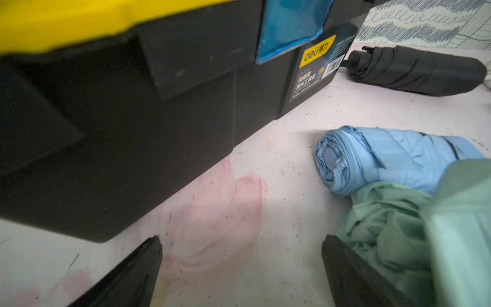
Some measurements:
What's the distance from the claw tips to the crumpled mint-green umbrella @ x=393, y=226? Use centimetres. The crumpled mint-green umbrella @ x=393, y=226 is located 8.2 centimetres from the end effector's fingertips.
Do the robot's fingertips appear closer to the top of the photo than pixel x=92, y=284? Yes.
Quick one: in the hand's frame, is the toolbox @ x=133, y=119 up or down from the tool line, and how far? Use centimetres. The up/down offset of the toolbox @ x=133, y=119 from the tool axis, in the gripper's own frame, is 6.5 centimetres up.
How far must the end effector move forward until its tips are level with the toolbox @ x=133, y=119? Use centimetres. To be level with the toolbox @ x=133, y=119, the gripper must still advance 0.9 centimetres.
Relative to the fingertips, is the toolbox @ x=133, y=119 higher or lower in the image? The toolbox @ x=133, y=119 is higher in the image.
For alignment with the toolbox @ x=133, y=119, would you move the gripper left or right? The side of the gripper that the toolbox @ x=133, y=119 is on is the left.
